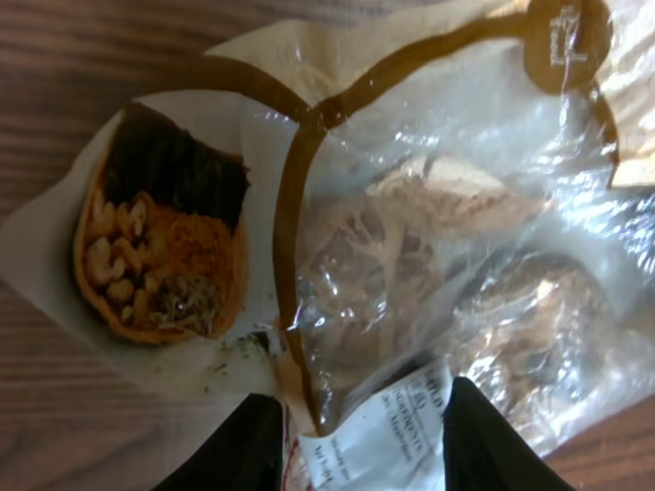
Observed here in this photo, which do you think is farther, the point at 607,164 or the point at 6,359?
the point at 6,359

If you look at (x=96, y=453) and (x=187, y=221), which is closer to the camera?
(x=187, y=221)

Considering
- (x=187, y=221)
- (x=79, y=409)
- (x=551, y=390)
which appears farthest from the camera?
(x=79, y=409)

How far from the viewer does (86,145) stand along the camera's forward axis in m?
0.10

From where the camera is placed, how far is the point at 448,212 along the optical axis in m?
0.09

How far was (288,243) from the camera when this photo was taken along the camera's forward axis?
0.269 feet

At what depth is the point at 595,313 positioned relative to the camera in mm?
99

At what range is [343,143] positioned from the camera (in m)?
0.08

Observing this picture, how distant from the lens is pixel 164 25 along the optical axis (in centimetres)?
9.5

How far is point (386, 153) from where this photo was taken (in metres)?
0.09

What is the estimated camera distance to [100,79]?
98 mm

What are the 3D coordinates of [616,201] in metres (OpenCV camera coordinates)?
(0.065, -0.010, 0.094)

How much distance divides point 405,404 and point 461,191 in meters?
0.04

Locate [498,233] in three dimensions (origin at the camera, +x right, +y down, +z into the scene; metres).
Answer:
(0.036, -0.002, 0.089)

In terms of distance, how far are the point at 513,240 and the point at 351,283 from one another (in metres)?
0.04

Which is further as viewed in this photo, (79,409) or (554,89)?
(79,409)

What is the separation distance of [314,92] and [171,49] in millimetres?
38

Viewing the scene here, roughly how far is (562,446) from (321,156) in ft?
0.45

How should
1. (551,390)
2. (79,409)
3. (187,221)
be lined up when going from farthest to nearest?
(79,409) → (551,390) → (187,221)

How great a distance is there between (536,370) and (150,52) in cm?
11.0

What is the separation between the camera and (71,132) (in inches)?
3.95

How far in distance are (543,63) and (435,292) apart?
0.05 m

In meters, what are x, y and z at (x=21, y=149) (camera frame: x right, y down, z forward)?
(-0.066, -0.021, 0.100)
